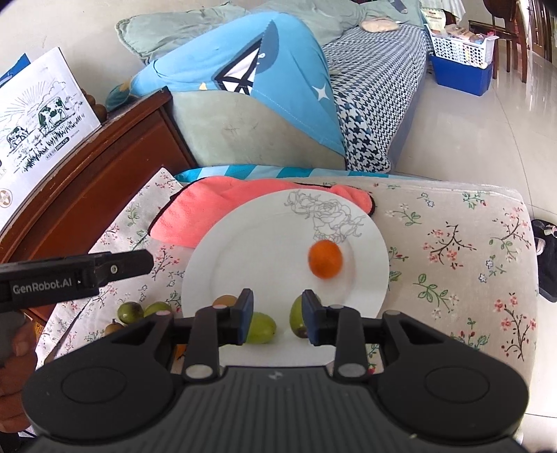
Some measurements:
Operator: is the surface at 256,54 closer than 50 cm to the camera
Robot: Yes.
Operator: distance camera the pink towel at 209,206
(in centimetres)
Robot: 33.6 cm.
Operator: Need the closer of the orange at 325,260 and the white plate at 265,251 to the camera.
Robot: The orange.
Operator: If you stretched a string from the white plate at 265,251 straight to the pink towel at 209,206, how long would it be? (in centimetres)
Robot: 11.3 cm.
